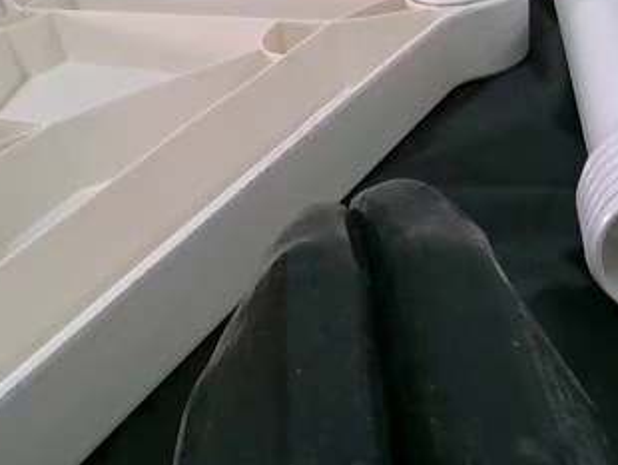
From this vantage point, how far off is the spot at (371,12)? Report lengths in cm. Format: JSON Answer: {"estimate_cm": 34.9}
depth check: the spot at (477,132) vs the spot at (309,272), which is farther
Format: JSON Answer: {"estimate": "spot at (477,132)"}
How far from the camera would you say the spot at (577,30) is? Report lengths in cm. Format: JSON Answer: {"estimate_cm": 29.7}
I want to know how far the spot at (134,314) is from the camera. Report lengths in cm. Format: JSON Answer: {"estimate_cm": 21.3}
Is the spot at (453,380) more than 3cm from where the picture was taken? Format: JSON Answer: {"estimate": true}
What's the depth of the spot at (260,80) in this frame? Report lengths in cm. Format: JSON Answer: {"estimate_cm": 29.5}
